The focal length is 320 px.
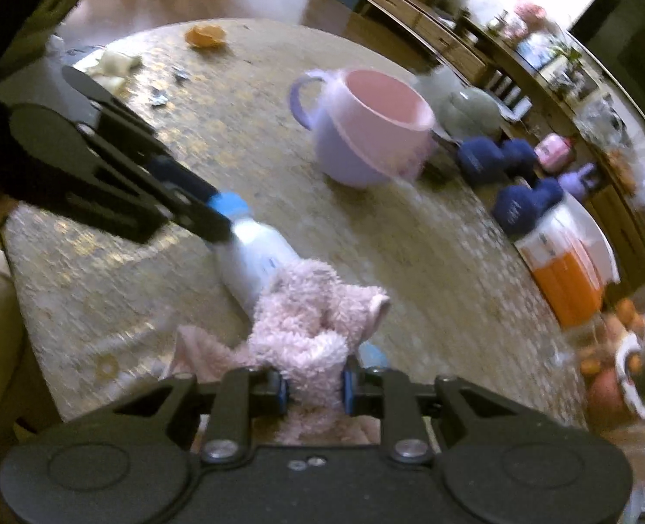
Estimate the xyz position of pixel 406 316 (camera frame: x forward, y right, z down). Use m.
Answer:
(0.265, 0.071, 0.046)

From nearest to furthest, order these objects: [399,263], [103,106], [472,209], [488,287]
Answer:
1. [103,106]
2. [399,263]
3. [488,287]
4. [472,209]

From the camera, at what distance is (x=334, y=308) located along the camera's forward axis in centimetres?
13.4

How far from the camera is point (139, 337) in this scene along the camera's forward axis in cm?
18.9

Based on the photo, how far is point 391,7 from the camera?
157.4cm

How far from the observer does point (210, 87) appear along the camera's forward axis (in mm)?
320

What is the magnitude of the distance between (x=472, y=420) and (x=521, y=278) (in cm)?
35.6

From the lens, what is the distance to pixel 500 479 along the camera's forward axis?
39 mm

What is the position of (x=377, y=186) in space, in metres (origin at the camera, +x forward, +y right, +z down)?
(0.325, 0.057, -0.078)

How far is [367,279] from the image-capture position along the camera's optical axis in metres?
0.269

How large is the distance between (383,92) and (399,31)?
2.129 metres

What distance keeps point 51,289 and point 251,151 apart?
21.6cm

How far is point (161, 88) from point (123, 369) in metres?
0.302

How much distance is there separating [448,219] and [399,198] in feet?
0.210

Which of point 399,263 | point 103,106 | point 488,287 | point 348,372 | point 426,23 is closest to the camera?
point 348,372

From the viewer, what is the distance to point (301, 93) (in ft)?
1.186

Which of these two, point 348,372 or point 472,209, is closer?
point 348,372

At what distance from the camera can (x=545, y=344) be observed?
315 millimetres

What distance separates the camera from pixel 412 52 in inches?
68.17

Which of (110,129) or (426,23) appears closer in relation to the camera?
(110,129)

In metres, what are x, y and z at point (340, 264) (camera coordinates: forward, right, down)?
(0.267, 0.015, 0.002)

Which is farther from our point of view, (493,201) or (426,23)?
(426,23)

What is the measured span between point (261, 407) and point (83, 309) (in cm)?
17.6
